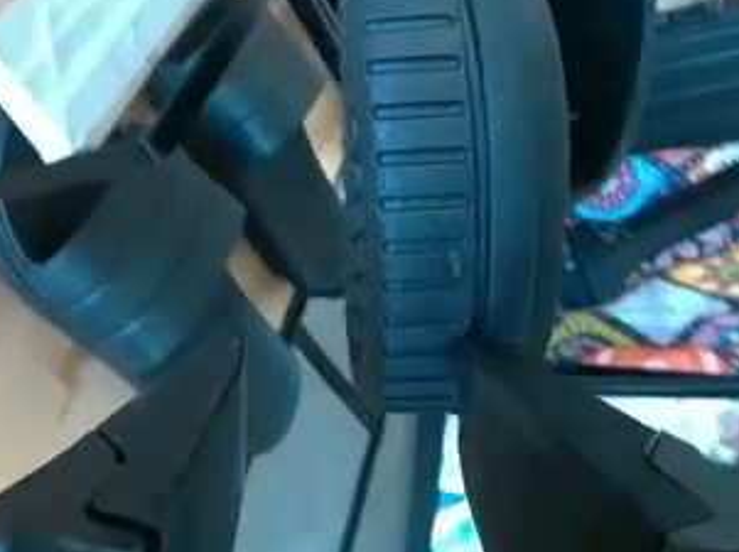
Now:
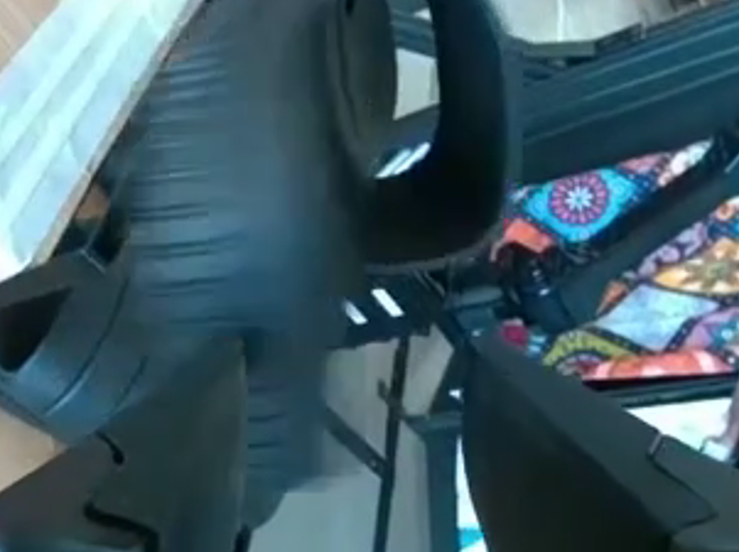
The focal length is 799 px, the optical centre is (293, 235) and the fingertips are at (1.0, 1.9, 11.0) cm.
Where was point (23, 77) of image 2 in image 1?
out of view
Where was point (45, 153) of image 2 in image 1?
[108, 35]
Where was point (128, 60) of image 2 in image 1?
out of view
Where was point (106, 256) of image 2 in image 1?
[162, 148]
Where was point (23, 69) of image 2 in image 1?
out of view
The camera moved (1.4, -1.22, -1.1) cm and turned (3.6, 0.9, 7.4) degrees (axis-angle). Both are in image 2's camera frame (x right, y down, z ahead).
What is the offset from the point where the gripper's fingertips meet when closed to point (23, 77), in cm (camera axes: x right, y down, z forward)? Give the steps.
Match in image 1: out of view, so can't triangulate
Depth ≈ 28.5 cm
Right of the camera = (x − centre x) × depth / focal length = (23 − 293) × 28.5 / 799 = -9.6 cm
Down from the camera = (y − centre y) × depth / focal length = (77 − 235) × 28.5 / 799 = -5.6 cm
From the fingertips = (right, down, depth) − fingertips = (-9.6, -5.6, 28.5) − (1.0, 1.9, 11.0) = (-10.6, -7.5, 17.5) cm
If I closed now, would that point be between the fingertips? no
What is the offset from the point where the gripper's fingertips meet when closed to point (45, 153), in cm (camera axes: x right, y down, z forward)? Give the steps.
Match in image 1: (108, 35)
Lens distortion: small
With the camera's turn undone = (108, 35) rotated by (-3.6, -0.9, -7.4) degrees = (76, 113)
Disparity in y = 113 − 153 = -40 px
Pixels from centre = 113 − 235 = -122 px
Depth = (focal length × move down − pixels from centre × move ahead) / disparity = (799 × (-1.22) − (-122) × (-1.1)) / (-40) = (-974.78 − 134.2) / (-40) = -1108.98 / (-40) = 27.7 cm
Right of the camera = (x − centre x) × depth / focal length = (45 − 293) × 27.7 / 799 = -8.6 cm
Down from the camera = (y − centre y) × depth / focal length = (153 − 235) × 27.7 / 799 = -2.8 cm
From the fingertips = (right, down, depth) − fingertips = (-8.6, -2.8, 27.7) − (1.0, 1.9, 11.0) = (-9.6, -4.7, 16.7) cm
If I closed now, would that point be between the fingertips? no
